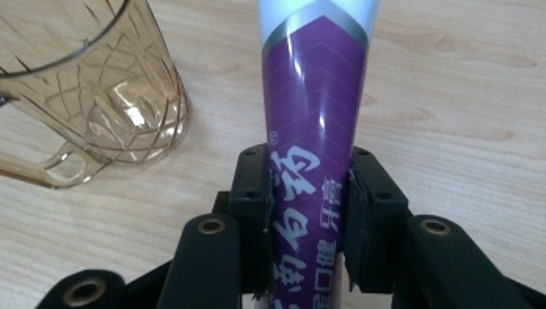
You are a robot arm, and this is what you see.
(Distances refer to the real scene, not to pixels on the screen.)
Euclidean distance the spot at (502, 264) to the spot at (380, 270) ... 143 mm
farther one between the spot at (380, 270) and the spot at (3, 189) ... The spot at (3, 189)
nearer the camera, the spot at (502, 264) or the spot at (192, 77) ... The spot at (502, 264)
the spot at (132, 220) distance to camera ... 195 mm
the spot at (331, 85) range from camera ... 80 mm
the spot at (320, 223) distance from lens ... 85 mm
